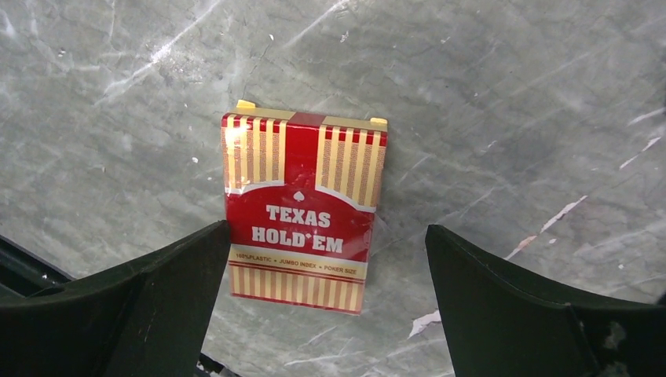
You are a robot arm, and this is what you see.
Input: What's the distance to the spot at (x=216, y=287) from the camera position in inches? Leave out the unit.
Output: 5.3
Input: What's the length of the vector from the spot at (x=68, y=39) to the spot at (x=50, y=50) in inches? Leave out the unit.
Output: 0.4
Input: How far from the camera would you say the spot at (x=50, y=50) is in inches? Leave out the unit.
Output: 5.9
